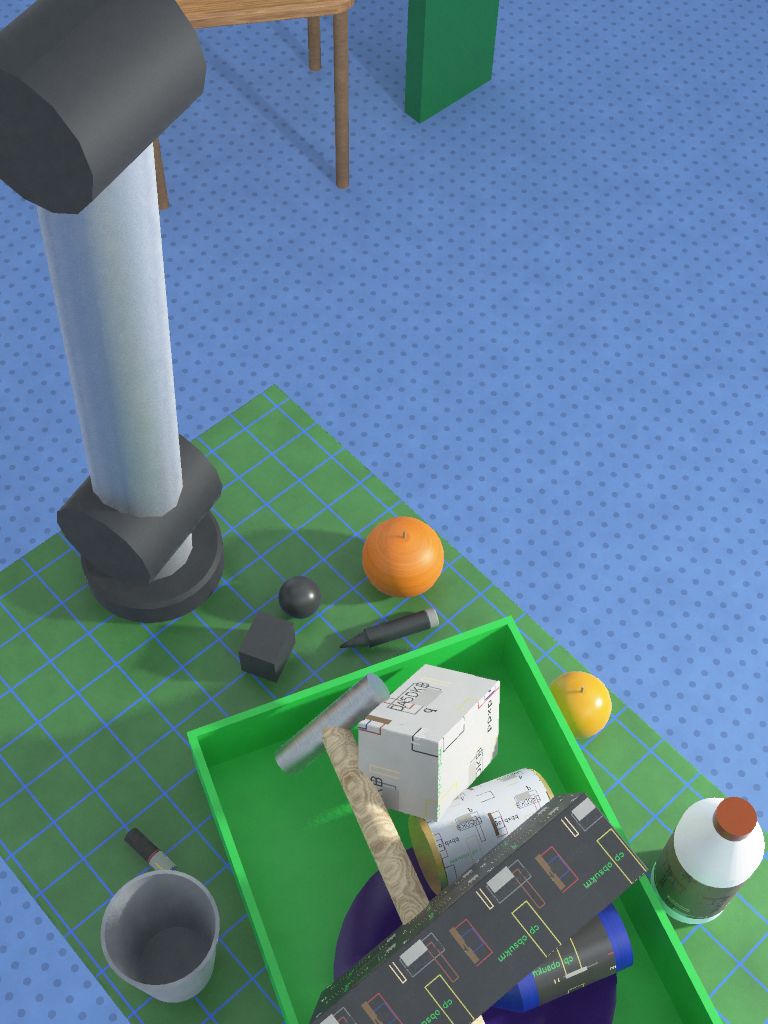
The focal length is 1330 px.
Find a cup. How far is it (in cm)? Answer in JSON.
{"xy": [162, 934], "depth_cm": 109.2}
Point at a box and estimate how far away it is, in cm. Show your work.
Location: (430, 740)
Endpoints: (390, 697), (478, 775)
Size in pixels = √((478 - 390)² + (775 - 697)²) = 118 px
Real size ≈ 10.0 cm
Distance from the camera = focal length · real size / size in pixels = 1330 · 10.0 / 118 = 112.7 cm
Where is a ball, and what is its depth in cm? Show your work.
Location: (299, 597)
Endpoints: (278, 597), (320, 597)
Size in pixels = 320 - 278 = 42 px
Real size ≈ 3.9 cm
Distance from the camera = focal length · real size / size in pixels = 1330 · 3.9 / 42 = 123.5 cm
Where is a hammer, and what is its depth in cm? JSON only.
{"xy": [359, 788], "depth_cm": 105.9}
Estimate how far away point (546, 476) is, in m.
2.414
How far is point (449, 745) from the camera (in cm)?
104.5
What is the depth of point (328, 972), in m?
1.079
